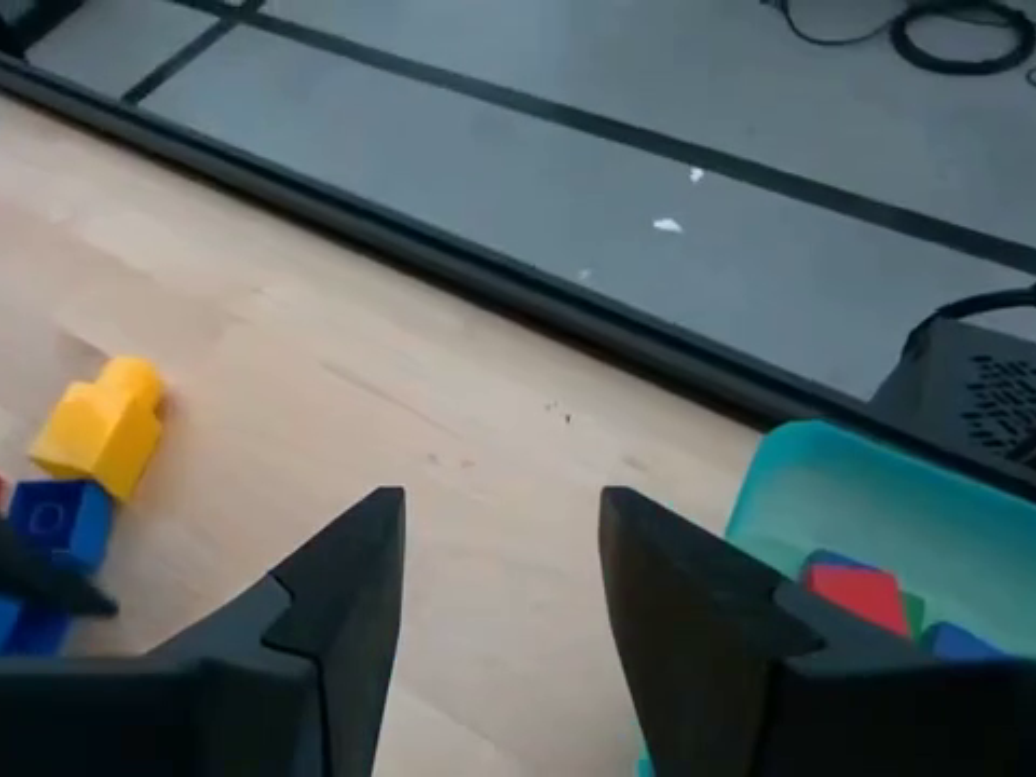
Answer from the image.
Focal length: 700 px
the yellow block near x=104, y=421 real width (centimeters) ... 4.4
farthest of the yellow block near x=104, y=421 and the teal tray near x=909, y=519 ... yellow block
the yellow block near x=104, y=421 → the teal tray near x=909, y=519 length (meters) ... 0.297
